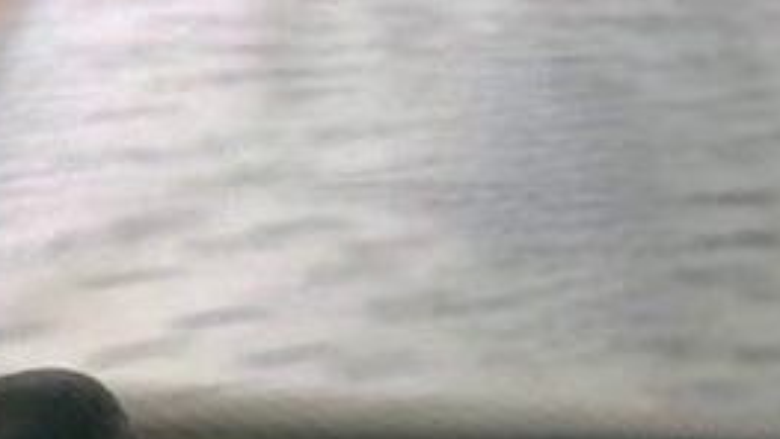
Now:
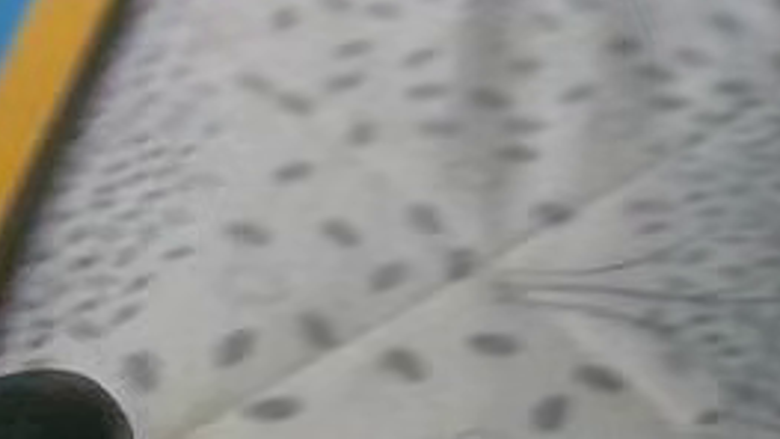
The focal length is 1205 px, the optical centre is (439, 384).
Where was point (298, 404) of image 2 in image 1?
[151, 275]
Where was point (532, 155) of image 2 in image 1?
[324, 92]
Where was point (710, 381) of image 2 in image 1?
[470, 244]
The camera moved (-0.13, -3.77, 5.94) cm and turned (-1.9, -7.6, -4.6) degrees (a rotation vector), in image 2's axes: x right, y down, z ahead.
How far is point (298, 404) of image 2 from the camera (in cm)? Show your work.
Same point in image 1: (151, 275)
Lens distortion: small
Corrected for the turn = (151, 275) rotated by (1.9, 7.6, 4.6) degrees = (326, 221)
Shift in y = 221 − 404 = -183 px
Pixels from centre = 221 − 384 = -163 px
Depth = (focal length × move down − pixels from centre × move ahead) ÷ shift = (1205 × (-3.77) − (-163) × 5.94) ÷ (-183) = (-4542.85 − (-968.22)) ÷ (-183) = -3574.63 ÷ (-183) = 19.5 cm
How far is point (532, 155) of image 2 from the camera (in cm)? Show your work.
Same point in image 1: (324, 92)
Lens distortion: small
Corrected for the turn = (324, 92) rotated by (1.9, 7.6, 4.6) degrees = (509, 48)
Shift in y = 48 − 155 = -107 px
Pixels from centre = 48 − 384 = -336 px
Depth = (focal length × move down − pixels from centre × move ahead) ÷ shift = (1205 × (-3.77) − (-336) × 5.94) ÷ (-107) = (-4542.85 − (-1995.84)) ÷ (-107) = -2547.01 ÷ (-107) = 23.8 cm
